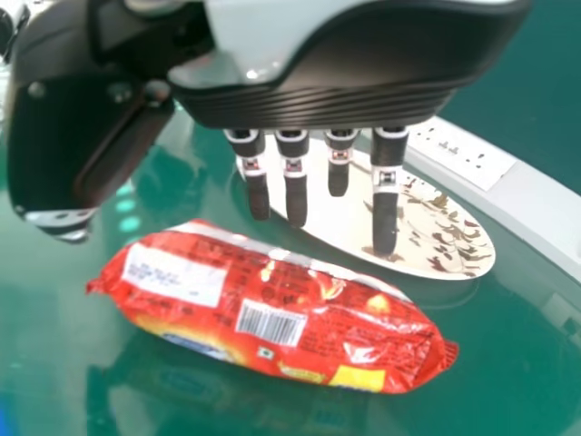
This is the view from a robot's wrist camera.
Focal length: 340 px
Need depth of the packet at (272, 313) from the camera. Measure in centimetres. Leave out the unit. It may not be in the frame, in which case answer "missing". 12.7
Could you estimate how far pixel (280, 299) is from the camera? Measure in centimetres. Leave out the unit. 12.9
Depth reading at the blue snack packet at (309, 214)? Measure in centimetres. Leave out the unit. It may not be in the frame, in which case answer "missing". missing
